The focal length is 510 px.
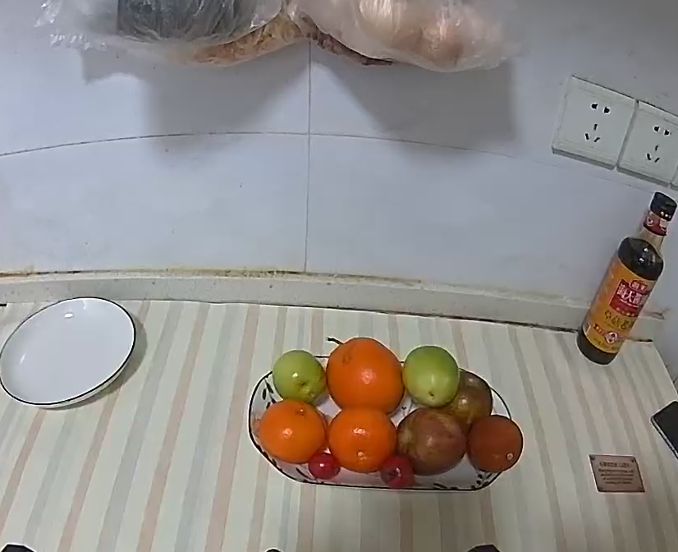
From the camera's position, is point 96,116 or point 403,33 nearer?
point 403,33

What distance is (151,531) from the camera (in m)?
0.383

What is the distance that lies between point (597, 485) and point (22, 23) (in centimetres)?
76.8

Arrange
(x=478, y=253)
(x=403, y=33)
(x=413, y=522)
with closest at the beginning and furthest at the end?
(x=403, y=33) → (x=413, y=522) → (x=478, y=253)

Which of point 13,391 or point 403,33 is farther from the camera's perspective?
point 13,391

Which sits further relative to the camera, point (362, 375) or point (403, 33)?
point (362, 375)

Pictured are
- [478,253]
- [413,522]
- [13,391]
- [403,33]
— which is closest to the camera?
[403,33]

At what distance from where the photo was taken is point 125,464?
435 mm

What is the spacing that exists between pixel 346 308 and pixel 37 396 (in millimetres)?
390

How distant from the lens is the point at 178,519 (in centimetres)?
39.8

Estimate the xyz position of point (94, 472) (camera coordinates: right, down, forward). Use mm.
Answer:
(-237, 186, 422)

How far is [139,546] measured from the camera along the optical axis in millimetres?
370

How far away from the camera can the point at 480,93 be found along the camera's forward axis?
0.479 metres

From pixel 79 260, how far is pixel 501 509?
57.8cm

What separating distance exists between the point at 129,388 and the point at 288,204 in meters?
0.272

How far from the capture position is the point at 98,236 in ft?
1.879

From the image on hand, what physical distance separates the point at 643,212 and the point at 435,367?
14.40 inches

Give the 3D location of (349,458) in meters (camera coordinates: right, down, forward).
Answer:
(0.012, 0.159, 0.424)

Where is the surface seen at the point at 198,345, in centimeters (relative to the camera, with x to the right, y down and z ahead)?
(-16.4, 7.9, 57.0)

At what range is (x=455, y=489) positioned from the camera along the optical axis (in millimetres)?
426

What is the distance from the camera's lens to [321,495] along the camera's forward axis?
0.434 metres

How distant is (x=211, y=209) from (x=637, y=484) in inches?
22.99

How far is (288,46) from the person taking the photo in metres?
0.449
